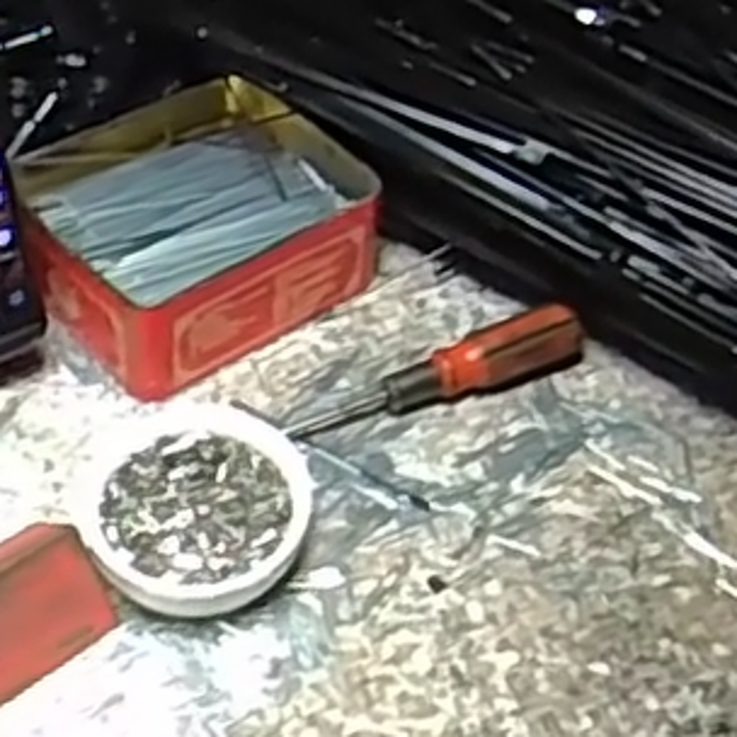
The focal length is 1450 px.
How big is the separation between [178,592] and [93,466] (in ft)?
0.229

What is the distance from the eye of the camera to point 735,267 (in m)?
0.528

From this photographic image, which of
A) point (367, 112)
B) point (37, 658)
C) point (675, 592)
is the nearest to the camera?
point (37, 658)

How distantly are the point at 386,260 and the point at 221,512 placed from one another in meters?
0.161

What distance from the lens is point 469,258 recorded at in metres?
0.599

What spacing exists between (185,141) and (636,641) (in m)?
0.283

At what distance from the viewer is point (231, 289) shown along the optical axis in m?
0.532

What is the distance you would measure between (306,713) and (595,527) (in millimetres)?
126

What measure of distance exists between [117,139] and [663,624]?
28.8 cm

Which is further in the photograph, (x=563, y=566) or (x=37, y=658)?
(x=563, y=566)

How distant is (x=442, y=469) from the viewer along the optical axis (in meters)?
0.532

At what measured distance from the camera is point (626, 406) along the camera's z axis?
1.850 ft

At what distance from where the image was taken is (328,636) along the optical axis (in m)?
0.480

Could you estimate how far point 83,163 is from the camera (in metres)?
0.583

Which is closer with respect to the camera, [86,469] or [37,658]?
[37,658]

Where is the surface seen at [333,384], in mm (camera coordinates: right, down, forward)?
(-13, 5, 558)

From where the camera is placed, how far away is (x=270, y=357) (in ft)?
1.852

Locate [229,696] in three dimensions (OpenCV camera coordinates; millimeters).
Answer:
(-43, 100, 463)

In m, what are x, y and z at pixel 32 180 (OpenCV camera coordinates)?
(-0.132, -0.074, 0.568)

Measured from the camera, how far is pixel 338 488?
523 millimetres

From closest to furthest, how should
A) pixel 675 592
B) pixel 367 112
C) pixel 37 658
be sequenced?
pixel 37 658, pixel 675 592, pixel 367 112

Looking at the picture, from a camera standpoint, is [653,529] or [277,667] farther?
[653,529]

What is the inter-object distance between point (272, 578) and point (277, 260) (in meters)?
0.128
